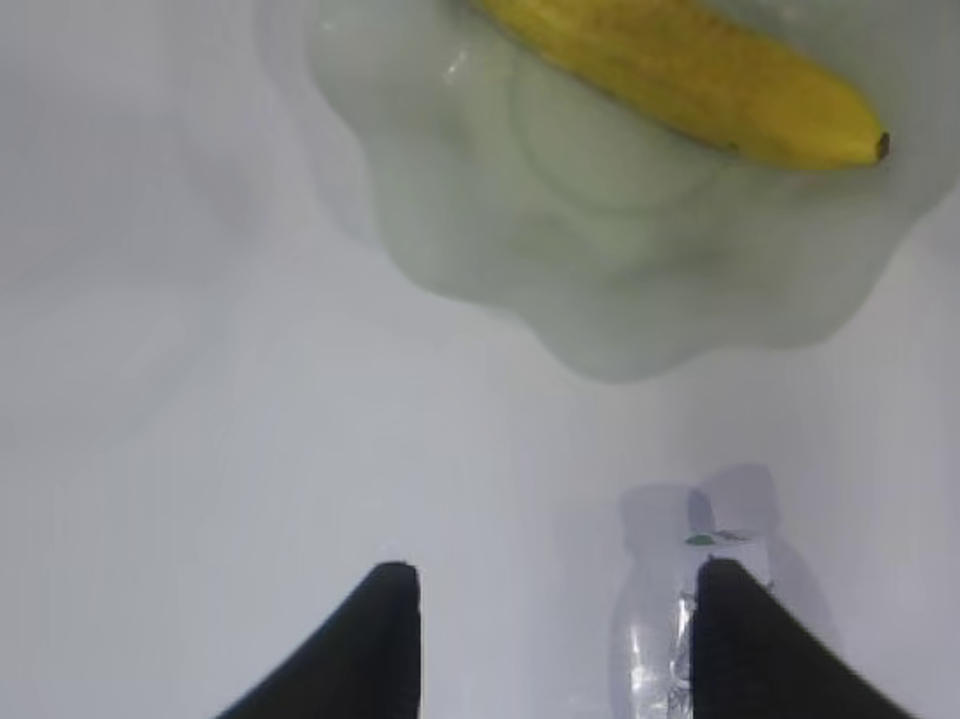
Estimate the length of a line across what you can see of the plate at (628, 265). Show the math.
True span ≈ 22.5 cm
Edges: (372, 190), (950, 190)
Span in the image = 950 − 372 = 578 px
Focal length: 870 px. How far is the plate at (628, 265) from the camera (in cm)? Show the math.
Distance from the camera = focal length × true span / span in the image = 870 × 22.5 / 578 = 33.9 cm
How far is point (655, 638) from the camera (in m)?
0.341
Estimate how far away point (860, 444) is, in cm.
34.3
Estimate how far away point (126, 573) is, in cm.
33.4
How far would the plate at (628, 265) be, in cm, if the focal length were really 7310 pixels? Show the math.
Distance from the camera = focal length × true span / span in the image = 7310 × 22.5 / 578 = 284.6 cm
